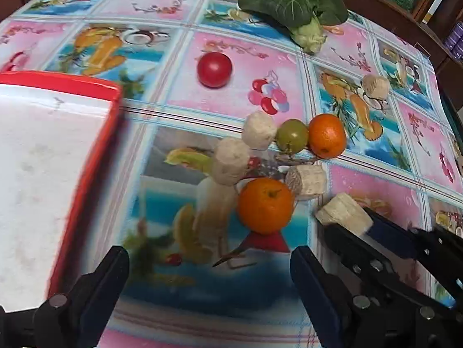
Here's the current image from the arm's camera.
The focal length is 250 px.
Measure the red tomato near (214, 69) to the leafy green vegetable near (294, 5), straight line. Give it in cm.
15.7
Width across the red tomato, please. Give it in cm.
3.0
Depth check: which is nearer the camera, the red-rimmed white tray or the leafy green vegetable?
red-rimmed white tray
